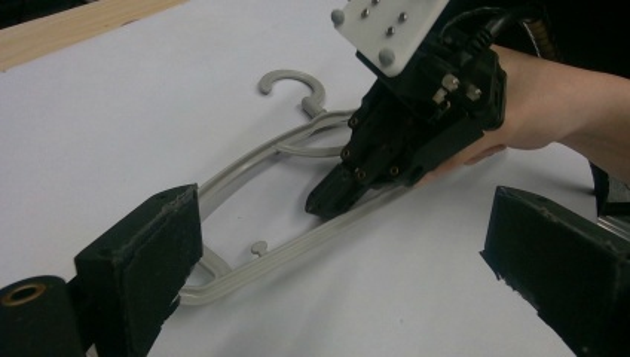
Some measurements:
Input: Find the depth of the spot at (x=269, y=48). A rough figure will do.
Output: 0.37 m.
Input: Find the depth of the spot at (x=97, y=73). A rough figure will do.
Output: 0.29 m.
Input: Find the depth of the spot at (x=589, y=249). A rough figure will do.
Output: 0.06 m.
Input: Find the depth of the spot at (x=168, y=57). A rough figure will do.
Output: 0.33 m.
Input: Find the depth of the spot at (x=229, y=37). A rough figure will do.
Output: 0.37 m.
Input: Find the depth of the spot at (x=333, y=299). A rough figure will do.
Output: 0.20 m.
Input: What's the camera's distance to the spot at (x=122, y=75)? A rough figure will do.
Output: 0.30 m.
